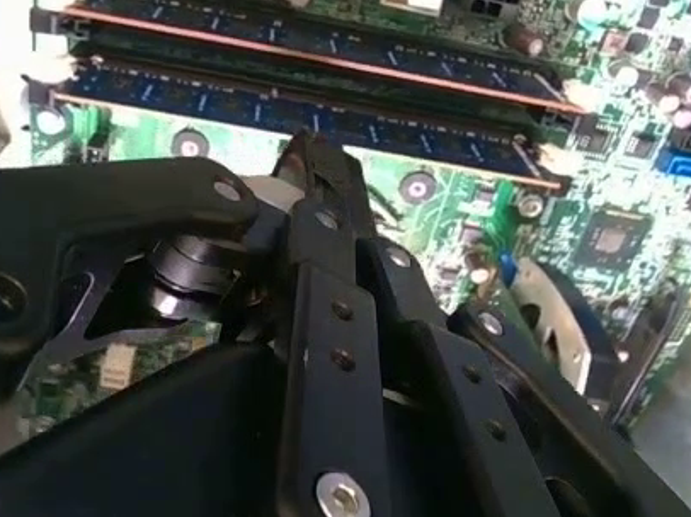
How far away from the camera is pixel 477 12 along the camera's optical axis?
0.182 m

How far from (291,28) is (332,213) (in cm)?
7.7

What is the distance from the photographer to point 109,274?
9.4cm

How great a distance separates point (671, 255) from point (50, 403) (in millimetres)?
239

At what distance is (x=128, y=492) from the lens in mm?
62

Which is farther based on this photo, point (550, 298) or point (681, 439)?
point (681, 439)

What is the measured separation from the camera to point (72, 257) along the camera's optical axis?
0.083 meters

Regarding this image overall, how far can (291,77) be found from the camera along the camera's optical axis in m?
0.191

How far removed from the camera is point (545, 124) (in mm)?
200

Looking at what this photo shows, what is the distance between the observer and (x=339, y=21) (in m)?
0.187

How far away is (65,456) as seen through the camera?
0.062 metres

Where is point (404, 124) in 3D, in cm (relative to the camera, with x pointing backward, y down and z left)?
(-19.3, -3.8, -1.7)

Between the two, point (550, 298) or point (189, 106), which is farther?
point (550, 298)

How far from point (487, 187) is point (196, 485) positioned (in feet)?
0.578

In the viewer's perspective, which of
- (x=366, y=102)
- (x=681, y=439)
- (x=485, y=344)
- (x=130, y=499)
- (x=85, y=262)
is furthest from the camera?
(x=681, y=439)

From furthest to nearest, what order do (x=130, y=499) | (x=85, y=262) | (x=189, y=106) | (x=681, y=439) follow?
(x=681, y=439) → (x=189, y=106) → (x=85, y=262) → (x=130, y=499)

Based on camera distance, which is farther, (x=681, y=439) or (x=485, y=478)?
(x=681, y=439)

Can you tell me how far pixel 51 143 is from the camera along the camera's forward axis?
0.673 feet

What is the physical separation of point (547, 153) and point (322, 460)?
0.158m

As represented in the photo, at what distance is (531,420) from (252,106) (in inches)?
4.49

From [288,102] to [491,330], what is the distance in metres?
0.099

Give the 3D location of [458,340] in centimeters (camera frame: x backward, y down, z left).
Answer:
(-10.0, 1.2, -1.6)

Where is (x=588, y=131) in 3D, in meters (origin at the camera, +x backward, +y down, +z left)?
(-0.197, -0.037, -0.070)
